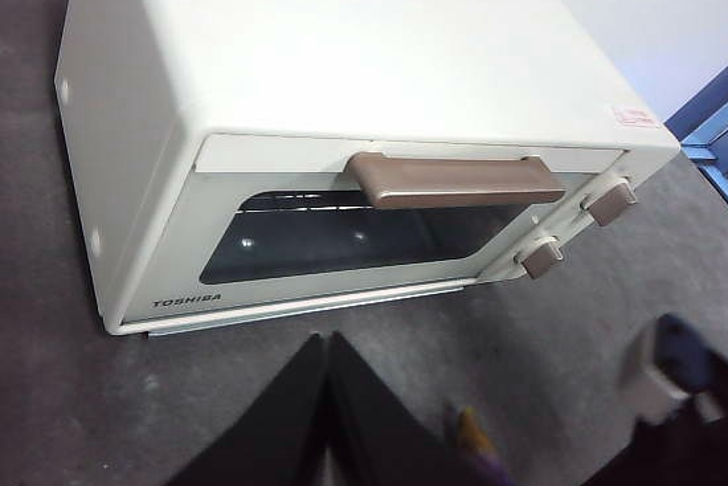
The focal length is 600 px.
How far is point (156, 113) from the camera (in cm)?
25.4
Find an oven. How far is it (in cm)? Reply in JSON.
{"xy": [331, 85], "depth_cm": 27.5}
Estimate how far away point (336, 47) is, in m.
0.298
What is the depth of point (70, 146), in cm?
40.6
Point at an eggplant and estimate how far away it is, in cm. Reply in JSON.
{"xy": [477, 449], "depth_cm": 41.3}
